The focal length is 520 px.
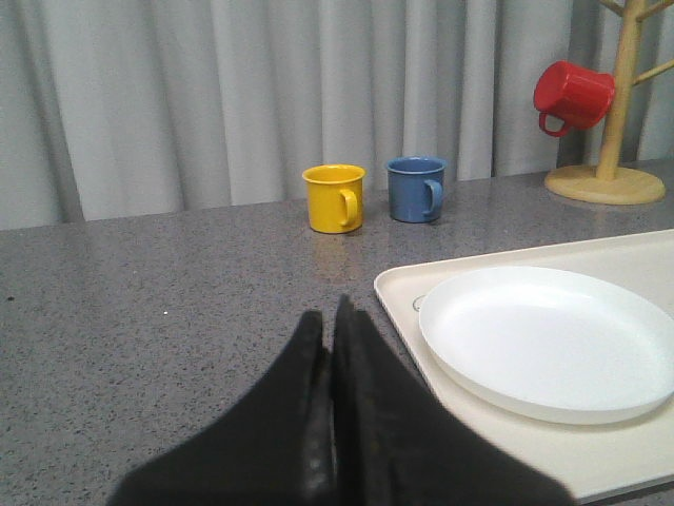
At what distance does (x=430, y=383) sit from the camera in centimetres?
35.5

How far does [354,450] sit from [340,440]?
1.6 centimetres

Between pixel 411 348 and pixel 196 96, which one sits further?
pixel 196 96

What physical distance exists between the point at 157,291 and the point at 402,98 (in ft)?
1.463

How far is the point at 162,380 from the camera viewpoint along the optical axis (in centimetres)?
38.3

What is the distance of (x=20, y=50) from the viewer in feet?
2.090

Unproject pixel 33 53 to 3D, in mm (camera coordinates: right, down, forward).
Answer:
(-379, -219, 648)

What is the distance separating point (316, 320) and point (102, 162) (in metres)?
0.662

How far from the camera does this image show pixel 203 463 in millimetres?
62

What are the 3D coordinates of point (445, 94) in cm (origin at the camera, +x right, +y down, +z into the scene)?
(16.0, -20.0, 76.8)

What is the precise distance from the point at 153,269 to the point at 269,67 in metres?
0.312

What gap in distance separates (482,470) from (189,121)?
0.709 metres

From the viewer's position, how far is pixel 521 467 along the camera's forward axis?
6.3 centimetres

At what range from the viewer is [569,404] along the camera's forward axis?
13.32 inches

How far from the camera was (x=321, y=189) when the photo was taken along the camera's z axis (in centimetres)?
61.5

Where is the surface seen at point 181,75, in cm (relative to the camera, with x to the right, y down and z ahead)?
(-20.7, -20.4, 68.7)

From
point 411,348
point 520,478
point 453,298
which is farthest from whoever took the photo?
point 453,298

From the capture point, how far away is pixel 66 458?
0.318m

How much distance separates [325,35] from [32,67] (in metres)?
0.374

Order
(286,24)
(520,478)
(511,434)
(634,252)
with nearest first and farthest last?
(520,478) < (511,434) < (634,252) < (286,24)

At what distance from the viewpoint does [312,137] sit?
0.759 m

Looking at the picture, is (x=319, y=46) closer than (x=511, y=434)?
No

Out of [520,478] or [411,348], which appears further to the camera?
[411,348]
